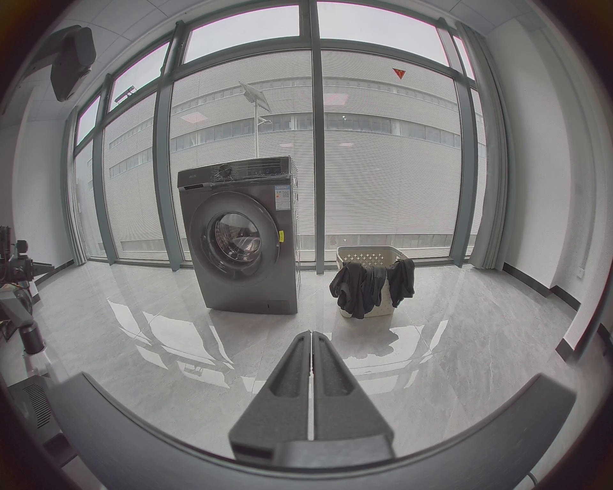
How much more remote from the camera is pixel (360, 256) than the machine at (239, 237)? Round it. around 6 in
Does the camera see pixel (333, 321) at a greater distance than pixel (331, 193)? no
Which is further into the scene, pixel (387, 264) or pixel (196, 286)? pixel (196, 286)
Out of pixel (264, 125) and pixel (229, 367), which is closer in? pixel (229, 367)
